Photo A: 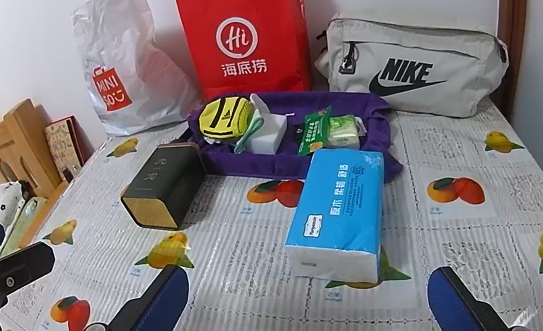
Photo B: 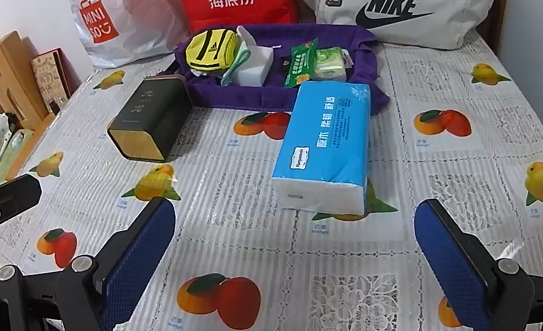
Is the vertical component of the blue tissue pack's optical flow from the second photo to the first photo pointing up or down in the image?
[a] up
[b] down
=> [b] down
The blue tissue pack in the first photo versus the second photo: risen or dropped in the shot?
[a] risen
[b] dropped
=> [b] dropped
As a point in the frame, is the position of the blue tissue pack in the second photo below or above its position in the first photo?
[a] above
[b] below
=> [a] above
